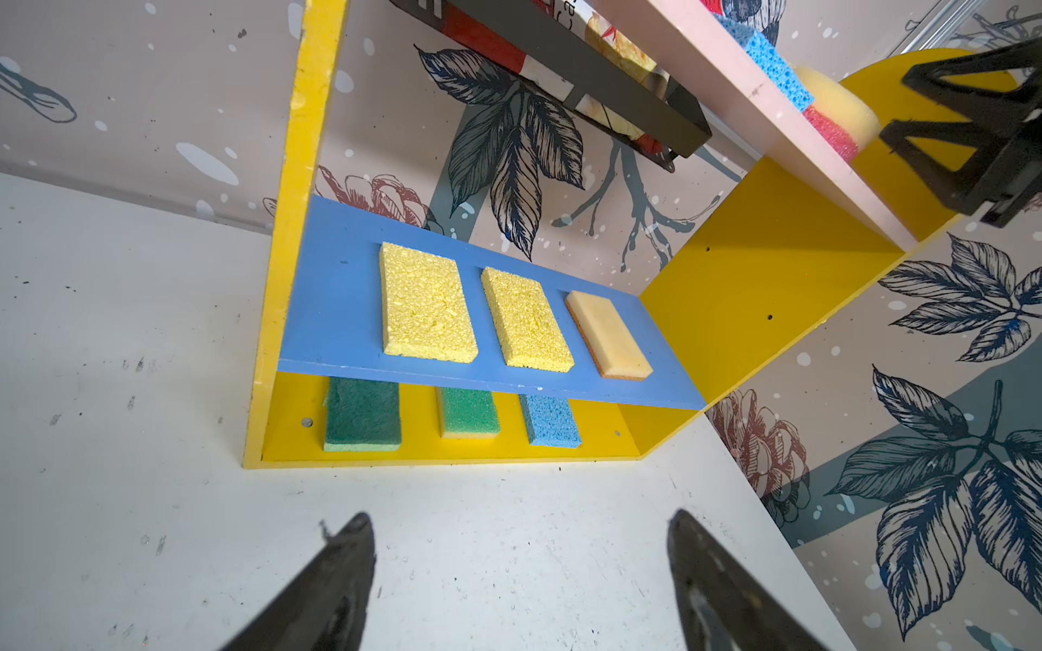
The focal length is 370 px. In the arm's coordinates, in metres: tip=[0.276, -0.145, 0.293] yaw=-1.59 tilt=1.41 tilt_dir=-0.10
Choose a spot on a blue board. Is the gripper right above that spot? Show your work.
Blue board: pixel (334, 321)
Going straight down, the gripper lands: below the picture
Error right in the picture ≈ -0.088 m
Error up in the picture ≈ 0.177 m
Picture right, in the arm's axes = (cos(yaw), sin(yaw)) = (cos(-1.59), sin(-1.59)) = (-0.019, -1.000)
Picture up, in the arm's axes = (-sin(yaw), cos(yaw)) = (1.000, -0.019)
Move = error right * picture right + error up * picture up = -0.088 * (-0.019, -1.000) + 0.177 * (1.000, -0.019) = (0.179, 0.085) m
Goal = tip + move = (0.276, -0.145) + (0.179, 0.085) = (0.455, -0.060) m
Length of the move = sqrt(0.179^2 + 0.085^2) = 0.198 m
Lined up (within 0.02 m)? 0.198 >= 0.02, so no
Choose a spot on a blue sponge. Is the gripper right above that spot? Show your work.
Blue sponge: pixel (547, 412)
Going straight down, the gripper lands: below the picture
Error right in the picture ≈ 0.180 m
Error up in the picture ≈ 0.284 m
Picture right, in the arm's axes = (cos(yaw), sin(yaw)) = (cos(-1.59), sin(-1.59)) = (-0.019, -1.000)
Picture up, in the arm's axes = (-sin(yaw), cos(yaw)) = (1.000, -0.019)
Move = error right * picture right + error up * picture up = 0.180 * (-0.019, -1.000) + 0.284 * (1.000, -0.019) = (0.281, -0.185) m
Goal = tip + move = (0.276, -0.145) + (0.281, -0.185) = (0.557, -0.330) m
Length of the move = sqrt(0.281^2 + (-0.185)^2) = 0.336 m
Lined up (within 0.02 m)? 0.336 >= 0.02, so no
